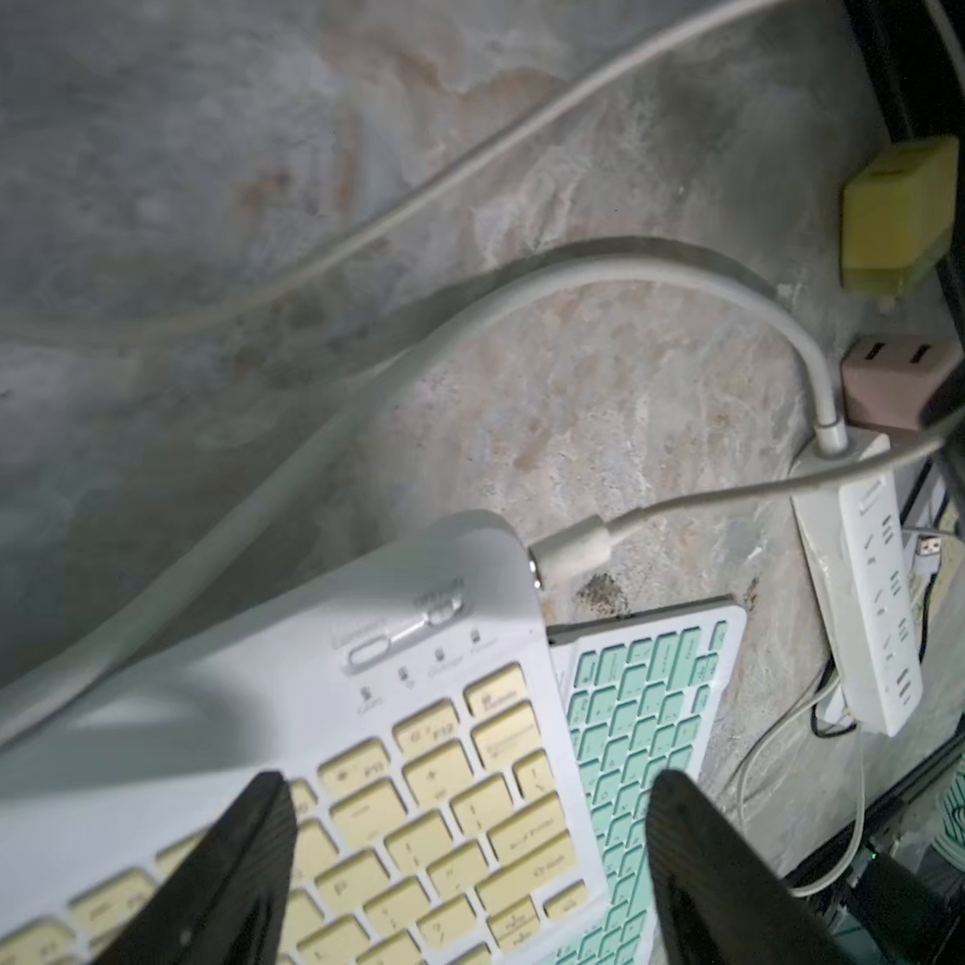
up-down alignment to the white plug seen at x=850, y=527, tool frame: Down: 4 cm.
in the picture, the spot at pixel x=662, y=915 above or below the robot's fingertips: Below.
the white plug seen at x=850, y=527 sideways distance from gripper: Right: 18 cm.
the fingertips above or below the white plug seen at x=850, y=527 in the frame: Below.
